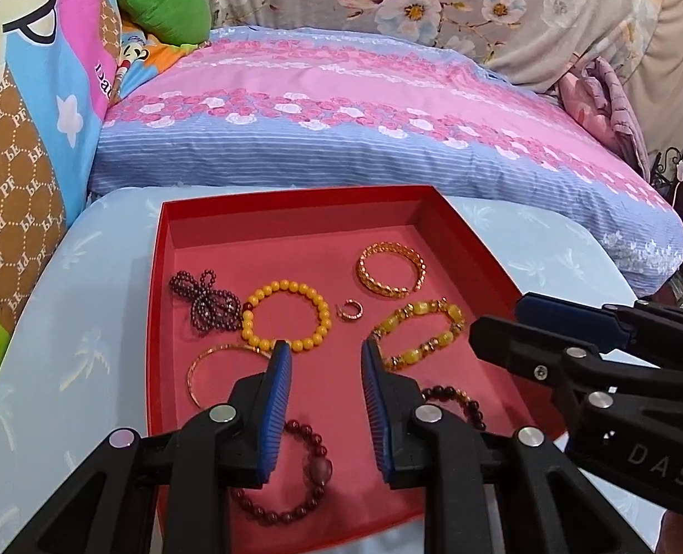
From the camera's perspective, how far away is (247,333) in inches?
8.63

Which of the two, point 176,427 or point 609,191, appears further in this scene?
point 609,191

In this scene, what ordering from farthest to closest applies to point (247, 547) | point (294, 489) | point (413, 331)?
1. point (413, 331)
2. point (294, 489)
3. point (247, 547)

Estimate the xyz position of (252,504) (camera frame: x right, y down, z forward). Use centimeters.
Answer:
(-4.5, 12.1, 14.7)

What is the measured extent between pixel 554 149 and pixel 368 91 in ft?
1.27

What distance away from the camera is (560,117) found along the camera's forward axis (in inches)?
33.87

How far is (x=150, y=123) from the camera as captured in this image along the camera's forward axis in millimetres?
349

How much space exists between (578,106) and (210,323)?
1287 millimetres

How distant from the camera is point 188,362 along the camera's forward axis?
7.96 inches

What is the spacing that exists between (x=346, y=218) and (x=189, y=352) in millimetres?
175

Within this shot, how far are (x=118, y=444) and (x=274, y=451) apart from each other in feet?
0.13

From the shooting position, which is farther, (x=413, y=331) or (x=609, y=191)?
(x=609, y=191)

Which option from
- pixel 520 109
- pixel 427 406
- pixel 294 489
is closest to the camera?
pixel 427 406

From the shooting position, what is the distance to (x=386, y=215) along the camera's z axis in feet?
1.04

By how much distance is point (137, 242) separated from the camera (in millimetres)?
265

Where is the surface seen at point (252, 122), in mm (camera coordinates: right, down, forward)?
(-107, -187, 374)

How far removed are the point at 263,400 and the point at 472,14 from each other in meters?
1.26

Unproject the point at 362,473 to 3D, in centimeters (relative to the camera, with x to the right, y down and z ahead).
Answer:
(1.3, 11.4, 17.3)

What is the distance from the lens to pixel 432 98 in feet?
1.92

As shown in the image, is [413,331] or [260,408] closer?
[260,408]

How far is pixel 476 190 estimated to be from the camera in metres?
0.43

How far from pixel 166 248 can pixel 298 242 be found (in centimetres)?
11.3

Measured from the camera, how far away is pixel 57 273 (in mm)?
223
